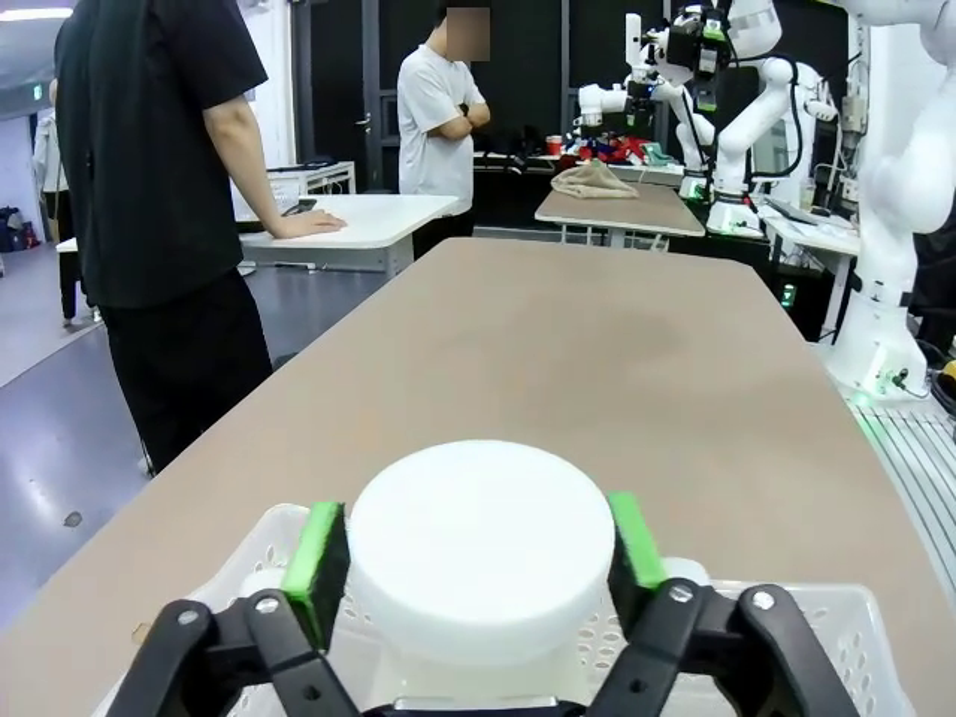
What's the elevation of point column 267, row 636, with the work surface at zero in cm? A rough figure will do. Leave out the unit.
16
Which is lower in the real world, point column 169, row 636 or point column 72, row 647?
point column 72, row 647
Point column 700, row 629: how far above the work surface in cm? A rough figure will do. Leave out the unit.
16
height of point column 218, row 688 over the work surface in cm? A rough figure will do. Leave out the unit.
15
